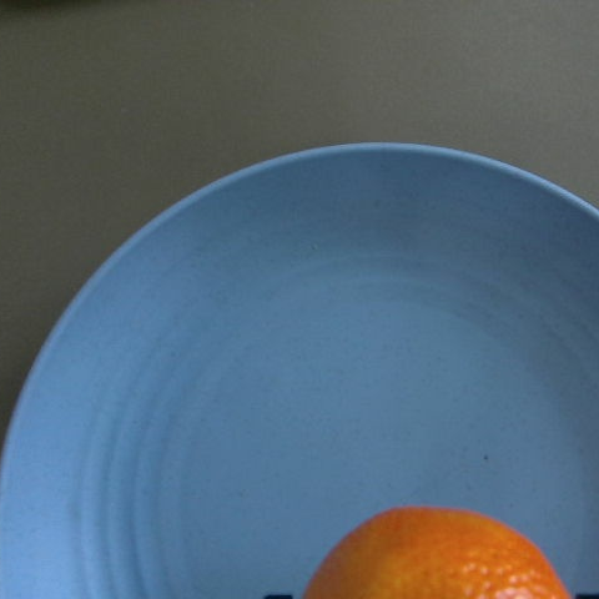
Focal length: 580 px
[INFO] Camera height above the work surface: 201 mm
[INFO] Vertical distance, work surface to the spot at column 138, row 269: 30 mm
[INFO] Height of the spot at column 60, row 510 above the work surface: 20 mm
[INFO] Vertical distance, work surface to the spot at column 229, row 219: 26 mm
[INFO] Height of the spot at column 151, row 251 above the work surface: 30 mm
